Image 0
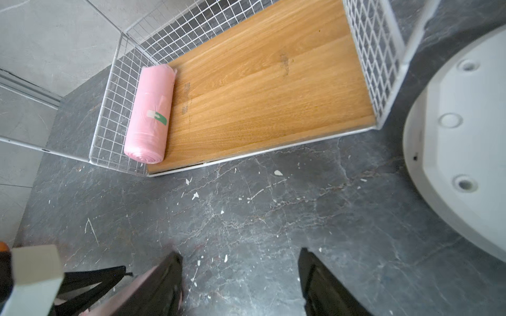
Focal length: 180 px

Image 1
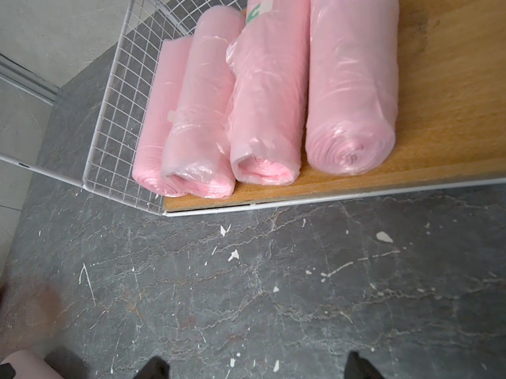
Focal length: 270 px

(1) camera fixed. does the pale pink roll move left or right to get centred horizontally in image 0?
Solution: Right.
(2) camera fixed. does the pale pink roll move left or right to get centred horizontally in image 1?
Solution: Left.
